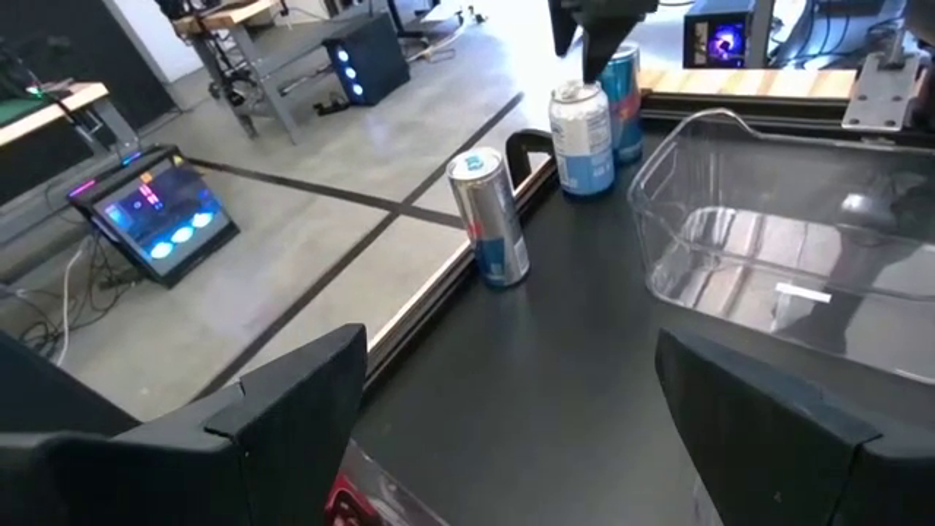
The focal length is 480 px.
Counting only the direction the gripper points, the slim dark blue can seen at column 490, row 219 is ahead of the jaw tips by 33.0 cm.
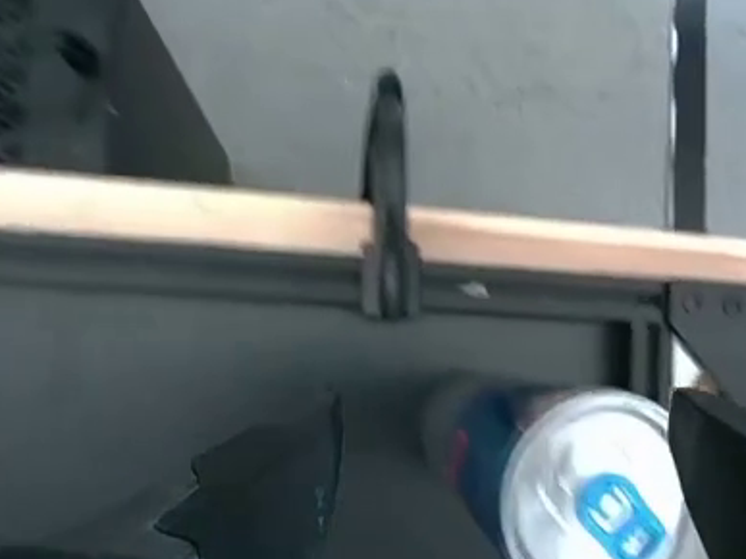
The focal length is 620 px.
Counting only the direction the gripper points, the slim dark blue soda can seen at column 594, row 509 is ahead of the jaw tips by 2.0 cm.
